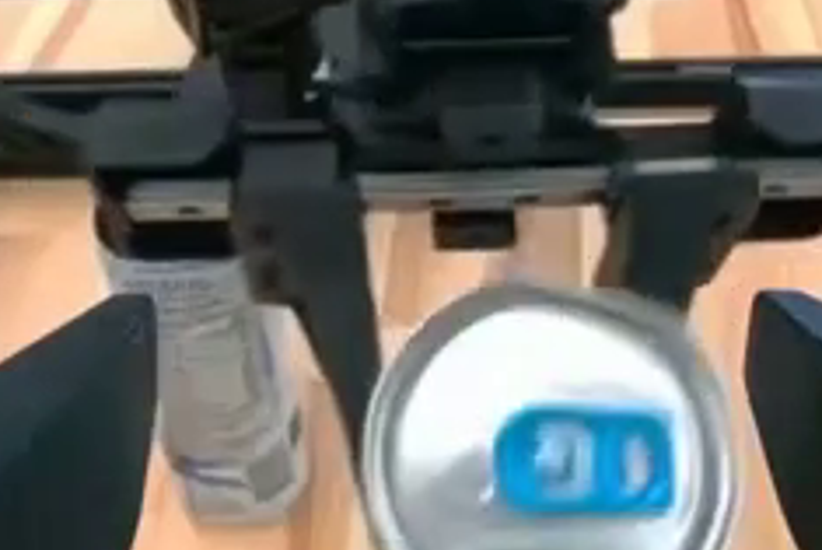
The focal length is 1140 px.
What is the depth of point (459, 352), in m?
0.162
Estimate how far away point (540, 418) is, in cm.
15.5
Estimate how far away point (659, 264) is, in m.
0.249
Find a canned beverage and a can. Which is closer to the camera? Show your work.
Canned beverage: pixel (550, 478), depth ≈ 15.3 cm
Can: pixel (232, 415), depth ≈ 41.9 cm
Comparison: 15.3 < 41.9
Answer: canned beverage
